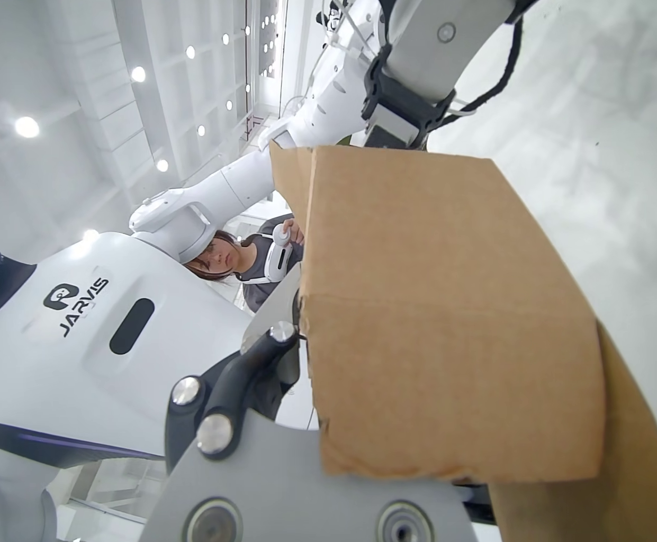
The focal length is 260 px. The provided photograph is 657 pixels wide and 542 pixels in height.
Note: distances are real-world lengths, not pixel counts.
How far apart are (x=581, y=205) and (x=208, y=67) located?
689.8cm

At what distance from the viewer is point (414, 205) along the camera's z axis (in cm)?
8.5

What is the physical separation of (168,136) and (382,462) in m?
5.943

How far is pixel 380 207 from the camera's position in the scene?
0.083 metres

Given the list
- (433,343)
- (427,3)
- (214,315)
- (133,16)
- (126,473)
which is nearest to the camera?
(433,343)

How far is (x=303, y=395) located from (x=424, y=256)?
365 mm

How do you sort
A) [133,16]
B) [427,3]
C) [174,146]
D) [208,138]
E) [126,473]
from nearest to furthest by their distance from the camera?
1. [427,3]
2. [133,16]
3. [126,473]
4. [174,146]
5. [208,138]

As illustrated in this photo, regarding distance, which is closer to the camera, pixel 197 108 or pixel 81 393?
pixel 81 393

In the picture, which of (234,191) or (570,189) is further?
(234,191)

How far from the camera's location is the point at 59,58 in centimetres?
285.3

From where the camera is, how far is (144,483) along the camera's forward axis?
3813 millimetres

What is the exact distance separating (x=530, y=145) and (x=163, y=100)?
5879 mm

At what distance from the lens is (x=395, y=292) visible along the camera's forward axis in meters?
0.063

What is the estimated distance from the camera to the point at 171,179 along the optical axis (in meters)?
4.897

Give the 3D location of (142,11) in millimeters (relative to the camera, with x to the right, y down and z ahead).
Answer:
(-2866, -4004, 3211)

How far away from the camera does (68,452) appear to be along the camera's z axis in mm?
244

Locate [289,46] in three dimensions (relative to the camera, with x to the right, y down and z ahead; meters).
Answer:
(-0.920, -5.212, 5.349)

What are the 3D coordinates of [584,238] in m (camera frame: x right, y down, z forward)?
(0.201, -0.025, 0.187)

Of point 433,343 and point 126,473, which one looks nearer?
point 433,343

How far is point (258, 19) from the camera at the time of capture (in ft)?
17.200

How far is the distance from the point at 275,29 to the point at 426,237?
25.857 feet

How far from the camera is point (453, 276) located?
0.220 feet

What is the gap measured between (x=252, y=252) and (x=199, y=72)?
5.988 m
